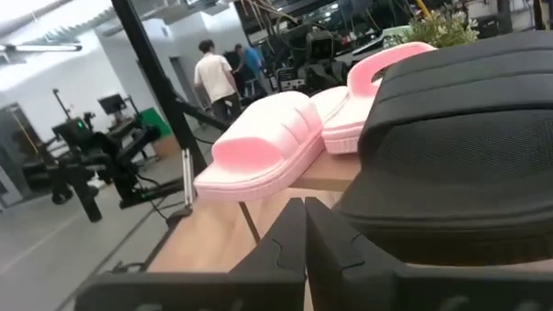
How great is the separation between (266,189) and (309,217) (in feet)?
0.46

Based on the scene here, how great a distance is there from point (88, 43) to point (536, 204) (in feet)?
15.56

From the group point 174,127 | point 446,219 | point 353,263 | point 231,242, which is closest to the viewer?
point 353,263

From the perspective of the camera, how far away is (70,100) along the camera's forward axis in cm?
374.1

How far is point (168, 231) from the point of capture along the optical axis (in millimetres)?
620

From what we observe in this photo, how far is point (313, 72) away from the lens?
1.768 ft

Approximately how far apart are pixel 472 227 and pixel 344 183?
0.391 ft

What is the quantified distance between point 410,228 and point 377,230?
1.4 cm

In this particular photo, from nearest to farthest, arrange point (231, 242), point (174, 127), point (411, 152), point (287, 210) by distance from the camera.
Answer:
point (287, 210) → point (411, 152) → point (231, 242) → point (174, 127)

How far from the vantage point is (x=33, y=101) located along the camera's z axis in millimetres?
3608

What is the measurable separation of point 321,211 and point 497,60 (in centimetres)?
13.1

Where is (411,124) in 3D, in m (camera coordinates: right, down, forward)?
(0.066, -0.015, 0.146)

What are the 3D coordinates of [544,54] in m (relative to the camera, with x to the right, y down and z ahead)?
(0.127, -0.048, 0.140)

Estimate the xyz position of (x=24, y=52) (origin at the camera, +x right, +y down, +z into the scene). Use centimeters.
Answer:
(-301.7, -123.3, 352.9)

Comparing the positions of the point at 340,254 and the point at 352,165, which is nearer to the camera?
the point at 340,254

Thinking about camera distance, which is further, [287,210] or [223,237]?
[223,237]

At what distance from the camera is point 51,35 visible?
11.919 ft

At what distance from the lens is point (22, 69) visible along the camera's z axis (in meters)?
3.54

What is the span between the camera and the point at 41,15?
354.9 cm

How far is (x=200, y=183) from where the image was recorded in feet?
0.83

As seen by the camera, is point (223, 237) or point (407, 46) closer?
point (407, 46)

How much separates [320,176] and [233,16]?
4.75 m

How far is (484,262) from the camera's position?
0.368ft
